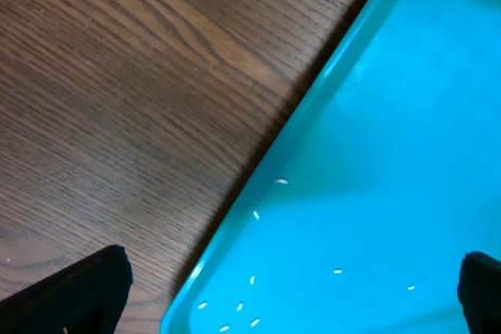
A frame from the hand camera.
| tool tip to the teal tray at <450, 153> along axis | 11.6 cm. |
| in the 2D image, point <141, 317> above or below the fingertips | Below. |
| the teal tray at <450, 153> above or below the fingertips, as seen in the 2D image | Above. |
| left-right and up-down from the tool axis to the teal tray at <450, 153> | Right: 9.5 cm and down: 2.6 cm. |
